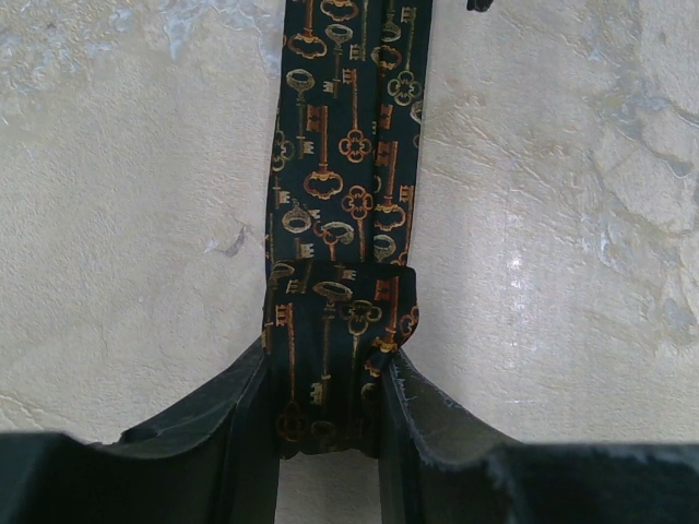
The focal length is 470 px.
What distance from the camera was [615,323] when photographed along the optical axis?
0.515 feet

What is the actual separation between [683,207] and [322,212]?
0.417 ft

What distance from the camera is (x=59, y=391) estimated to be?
15.1 centimetres

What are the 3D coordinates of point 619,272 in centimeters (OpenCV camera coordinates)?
(9.3, 0.4, 16.0)

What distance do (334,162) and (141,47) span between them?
8.4 cm

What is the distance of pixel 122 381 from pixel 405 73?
13.9cm

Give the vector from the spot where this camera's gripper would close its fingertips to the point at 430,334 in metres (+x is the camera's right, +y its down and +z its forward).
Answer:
(0.032, -0.001, 0.007)

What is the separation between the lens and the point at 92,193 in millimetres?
160

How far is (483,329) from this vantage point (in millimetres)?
156

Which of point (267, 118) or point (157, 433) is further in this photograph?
point (267, 118)

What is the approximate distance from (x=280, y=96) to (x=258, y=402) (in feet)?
0.337

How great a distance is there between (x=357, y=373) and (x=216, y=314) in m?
0.064

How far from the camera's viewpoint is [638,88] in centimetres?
17.0

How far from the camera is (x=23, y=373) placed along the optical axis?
15.1 centimetres

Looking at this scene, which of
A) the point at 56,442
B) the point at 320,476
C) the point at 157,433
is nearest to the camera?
the point at 56,442

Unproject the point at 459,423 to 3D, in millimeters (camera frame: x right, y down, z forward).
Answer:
(18, 26, 75)

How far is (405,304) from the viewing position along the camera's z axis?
119mm

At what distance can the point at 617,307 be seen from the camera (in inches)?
6.22

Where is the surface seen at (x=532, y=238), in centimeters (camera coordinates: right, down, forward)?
(6.3, -0.8, 16.1)

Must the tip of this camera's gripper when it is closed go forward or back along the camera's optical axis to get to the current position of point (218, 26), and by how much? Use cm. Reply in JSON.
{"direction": "forward", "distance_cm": 2.2}

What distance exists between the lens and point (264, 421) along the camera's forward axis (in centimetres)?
8.0

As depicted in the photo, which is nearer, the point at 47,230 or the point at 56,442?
the point at 56,442

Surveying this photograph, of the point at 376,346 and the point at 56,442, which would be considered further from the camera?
the point at 376,346

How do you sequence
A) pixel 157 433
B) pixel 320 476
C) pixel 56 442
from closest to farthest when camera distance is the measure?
pixel 56 442 < pixel 157 433 < pixel 320 476

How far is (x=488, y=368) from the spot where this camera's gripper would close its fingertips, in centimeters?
5.2

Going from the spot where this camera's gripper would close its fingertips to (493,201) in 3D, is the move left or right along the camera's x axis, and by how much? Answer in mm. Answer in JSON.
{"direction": "right", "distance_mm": 55}

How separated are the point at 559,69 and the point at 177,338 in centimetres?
16.4
